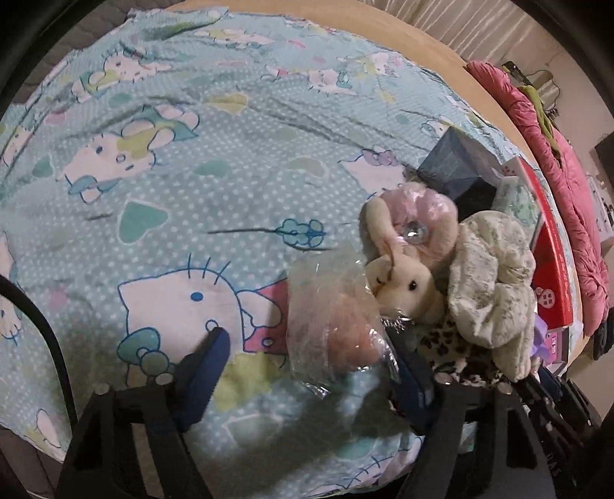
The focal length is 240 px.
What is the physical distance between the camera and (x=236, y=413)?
0.11 metres

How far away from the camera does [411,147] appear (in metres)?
0.22

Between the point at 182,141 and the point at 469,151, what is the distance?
232 millimetres

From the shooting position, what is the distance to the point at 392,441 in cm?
11.5

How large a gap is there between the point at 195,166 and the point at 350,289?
0.12m

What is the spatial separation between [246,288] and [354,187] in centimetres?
10.7

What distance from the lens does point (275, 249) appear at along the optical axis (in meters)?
0.14

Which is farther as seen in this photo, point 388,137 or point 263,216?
point 388,137

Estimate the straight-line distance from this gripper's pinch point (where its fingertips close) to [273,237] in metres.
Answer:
0.06

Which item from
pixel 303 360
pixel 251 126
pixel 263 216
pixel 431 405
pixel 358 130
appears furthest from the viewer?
pixel 358 130

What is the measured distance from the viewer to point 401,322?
0.392 feet

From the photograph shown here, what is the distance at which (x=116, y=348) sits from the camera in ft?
0.29

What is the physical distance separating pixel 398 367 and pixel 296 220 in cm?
9.9

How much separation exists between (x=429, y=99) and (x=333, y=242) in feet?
1.18

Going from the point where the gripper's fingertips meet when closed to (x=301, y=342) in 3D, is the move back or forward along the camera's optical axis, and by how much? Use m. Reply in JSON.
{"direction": "back", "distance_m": 0.025}

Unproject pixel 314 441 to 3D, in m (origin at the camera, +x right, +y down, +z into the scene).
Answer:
(0.006, 0.099, 0.108)

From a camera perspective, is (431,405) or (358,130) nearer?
(431,405)

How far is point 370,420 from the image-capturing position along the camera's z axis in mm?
116

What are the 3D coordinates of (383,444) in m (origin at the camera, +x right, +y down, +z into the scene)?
(0.051, 0.113, 0.114)

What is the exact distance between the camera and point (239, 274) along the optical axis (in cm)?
12.7

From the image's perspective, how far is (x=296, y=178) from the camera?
5.96 inches

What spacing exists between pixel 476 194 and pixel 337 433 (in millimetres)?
200

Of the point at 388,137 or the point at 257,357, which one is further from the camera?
the point at 388,137

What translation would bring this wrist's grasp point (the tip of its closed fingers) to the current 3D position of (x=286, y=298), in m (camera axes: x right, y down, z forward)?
(-0.010, -0.018, 0.001)

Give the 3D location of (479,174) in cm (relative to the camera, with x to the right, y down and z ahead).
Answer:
(13.7, -7.3, 13.6)

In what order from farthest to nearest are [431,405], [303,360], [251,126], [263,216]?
[251,126] > [263,216] > [303,360] > [431,405]

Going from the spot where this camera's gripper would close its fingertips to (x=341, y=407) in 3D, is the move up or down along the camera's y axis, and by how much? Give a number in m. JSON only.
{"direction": "down", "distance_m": 0.045}
